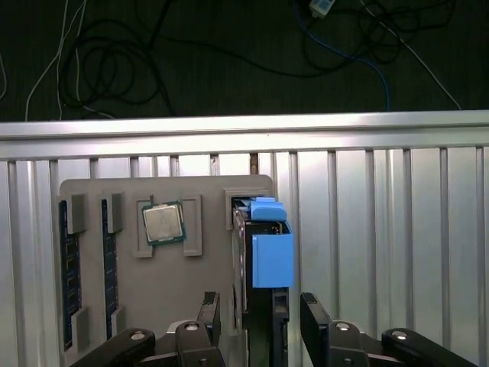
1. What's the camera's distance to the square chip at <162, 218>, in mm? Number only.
283
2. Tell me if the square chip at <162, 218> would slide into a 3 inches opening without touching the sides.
Yes
